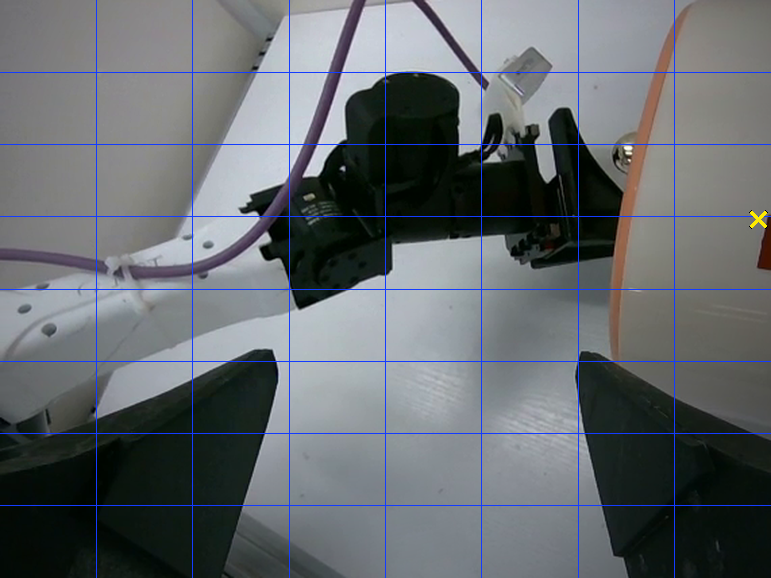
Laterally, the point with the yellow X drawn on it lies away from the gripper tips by 5 inches right.
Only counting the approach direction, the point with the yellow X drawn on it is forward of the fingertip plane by 3 inches.
